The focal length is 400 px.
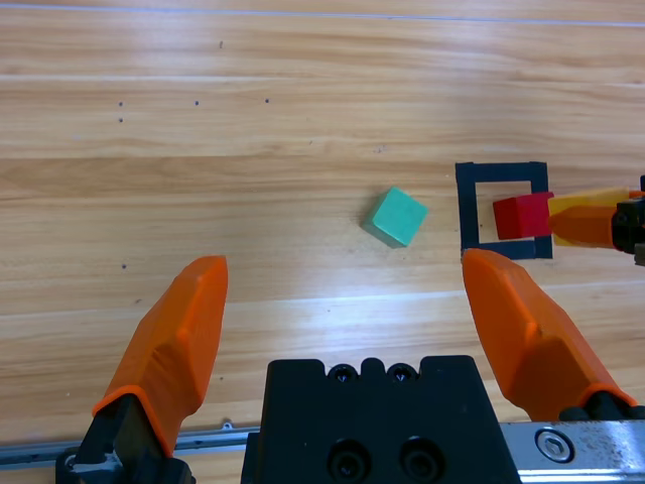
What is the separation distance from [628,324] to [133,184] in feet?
1.725

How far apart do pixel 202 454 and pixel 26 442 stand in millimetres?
152

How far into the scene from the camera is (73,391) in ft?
1.153

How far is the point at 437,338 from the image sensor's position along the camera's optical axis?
15.51 inches

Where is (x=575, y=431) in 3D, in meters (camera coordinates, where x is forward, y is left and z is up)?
(0.068, -0.044, -0.032)

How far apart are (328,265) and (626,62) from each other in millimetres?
403

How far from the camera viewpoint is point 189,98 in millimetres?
378

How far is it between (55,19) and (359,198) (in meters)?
0.331

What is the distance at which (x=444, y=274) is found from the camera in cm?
39.9

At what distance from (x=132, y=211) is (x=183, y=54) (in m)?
0.158

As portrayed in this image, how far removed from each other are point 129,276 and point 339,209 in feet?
0.675

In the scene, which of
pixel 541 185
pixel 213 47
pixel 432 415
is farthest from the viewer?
pixel 541 185

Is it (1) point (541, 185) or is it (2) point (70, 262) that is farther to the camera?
(1) point (541, 185)

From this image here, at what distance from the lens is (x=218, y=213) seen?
1.232ft

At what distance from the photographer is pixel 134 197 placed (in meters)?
0.367

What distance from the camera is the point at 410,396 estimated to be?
72mm

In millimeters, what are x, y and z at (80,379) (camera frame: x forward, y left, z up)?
(353, 217, -121)

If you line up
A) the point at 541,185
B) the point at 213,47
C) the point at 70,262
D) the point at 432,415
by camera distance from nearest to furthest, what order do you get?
1. the point at 432,415
2. the point at 70,262
3. the point at 213,47
4. the point at 541,185

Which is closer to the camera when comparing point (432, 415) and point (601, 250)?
point (432, 415)

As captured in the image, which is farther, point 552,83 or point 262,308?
point 552,83

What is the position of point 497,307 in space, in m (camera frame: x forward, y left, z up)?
(0.111, -0.049, -0.017)

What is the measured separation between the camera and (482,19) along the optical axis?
1.372 feet

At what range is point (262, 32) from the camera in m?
0.390
